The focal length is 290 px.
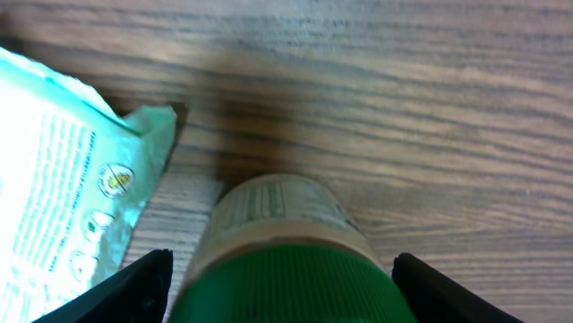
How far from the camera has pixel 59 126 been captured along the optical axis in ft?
0.302

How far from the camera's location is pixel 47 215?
103mm

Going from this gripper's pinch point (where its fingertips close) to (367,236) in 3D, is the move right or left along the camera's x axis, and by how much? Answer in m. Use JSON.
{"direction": "right", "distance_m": 0.040}

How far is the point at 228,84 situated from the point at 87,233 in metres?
0.076

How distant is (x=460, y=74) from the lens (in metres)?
0.123

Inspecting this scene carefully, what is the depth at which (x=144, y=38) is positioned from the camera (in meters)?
0.112

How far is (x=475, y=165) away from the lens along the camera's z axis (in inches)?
5.26

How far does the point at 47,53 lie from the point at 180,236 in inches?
3.56

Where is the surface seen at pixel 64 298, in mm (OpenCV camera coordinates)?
(-86, 54, 112)

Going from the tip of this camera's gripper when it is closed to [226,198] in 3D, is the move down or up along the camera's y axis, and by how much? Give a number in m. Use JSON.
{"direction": "up", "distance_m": 0.019}

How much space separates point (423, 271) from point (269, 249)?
0.140ft

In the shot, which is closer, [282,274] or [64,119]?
[282,274]

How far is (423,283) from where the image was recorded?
0.074m

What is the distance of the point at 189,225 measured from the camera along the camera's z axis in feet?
0.433

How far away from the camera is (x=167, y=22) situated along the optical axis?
11.1 cm

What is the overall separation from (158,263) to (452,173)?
127 mm

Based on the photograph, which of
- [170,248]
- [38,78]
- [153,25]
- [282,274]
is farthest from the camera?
[170,248]

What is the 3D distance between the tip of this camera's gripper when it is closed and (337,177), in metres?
0.051

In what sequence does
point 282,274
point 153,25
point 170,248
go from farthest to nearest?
1. point 170,248
2. point 153,25
3. point 282,274

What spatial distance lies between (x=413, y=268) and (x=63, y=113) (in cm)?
11.6

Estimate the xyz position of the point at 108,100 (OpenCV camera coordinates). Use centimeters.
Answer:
(-7.1, -2.4, 11.7)

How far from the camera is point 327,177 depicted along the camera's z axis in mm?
130

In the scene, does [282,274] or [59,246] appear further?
[59,246]

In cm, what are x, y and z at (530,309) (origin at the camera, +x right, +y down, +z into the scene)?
(13.3, 8.1, 15.6)

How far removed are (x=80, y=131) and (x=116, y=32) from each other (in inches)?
1.73

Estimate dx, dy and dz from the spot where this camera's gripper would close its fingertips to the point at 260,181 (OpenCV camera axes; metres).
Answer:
(-0.009, -0.026, 0.027)

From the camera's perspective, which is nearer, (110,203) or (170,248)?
(110,203)
